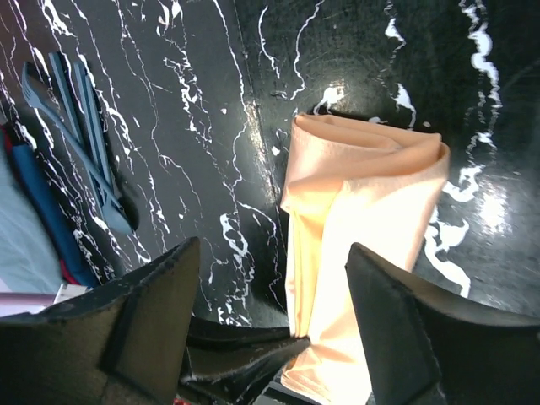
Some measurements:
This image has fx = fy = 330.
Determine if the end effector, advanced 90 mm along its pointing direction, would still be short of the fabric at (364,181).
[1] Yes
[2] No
2
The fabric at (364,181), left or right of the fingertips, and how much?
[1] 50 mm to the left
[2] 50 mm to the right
2
